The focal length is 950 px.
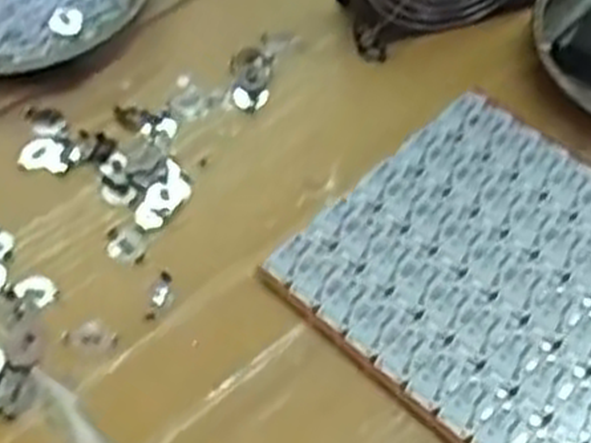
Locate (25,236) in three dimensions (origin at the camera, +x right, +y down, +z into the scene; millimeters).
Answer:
(-128, 7, 470)

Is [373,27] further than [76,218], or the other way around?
[373,27]

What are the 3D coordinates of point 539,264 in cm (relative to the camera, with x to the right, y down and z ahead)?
(11.3, 2.0, 43.1)

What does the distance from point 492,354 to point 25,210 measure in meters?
0.235

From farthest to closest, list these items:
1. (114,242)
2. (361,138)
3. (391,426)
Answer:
(361,138)
(114,242)
(391,426)

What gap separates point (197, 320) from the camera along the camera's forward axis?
438 mm

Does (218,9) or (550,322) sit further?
(218,9)

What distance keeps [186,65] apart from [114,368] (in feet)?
0.597

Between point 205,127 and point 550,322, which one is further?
point 205,127

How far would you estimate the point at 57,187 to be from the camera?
0.487 m

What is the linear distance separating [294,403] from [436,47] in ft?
0.748

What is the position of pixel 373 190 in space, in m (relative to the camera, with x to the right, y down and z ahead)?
(0.039, -0.015, 0.466)

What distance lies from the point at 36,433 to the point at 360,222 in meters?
0.170

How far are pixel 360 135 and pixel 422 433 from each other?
18.4cm

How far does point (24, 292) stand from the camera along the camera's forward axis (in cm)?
45.2

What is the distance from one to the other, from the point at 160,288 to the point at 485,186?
0.163 metres

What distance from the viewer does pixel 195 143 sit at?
1.635 ft

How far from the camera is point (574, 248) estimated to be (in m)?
0.435

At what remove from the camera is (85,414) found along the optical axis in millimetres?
414

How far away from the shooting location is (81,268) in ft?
1.499

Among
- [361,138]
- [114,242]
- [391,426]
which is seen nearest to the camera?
[391,426]

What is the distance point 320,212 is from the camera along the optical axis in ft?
1.506

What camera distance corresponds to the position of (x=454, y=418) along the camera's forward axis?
39.5 cm
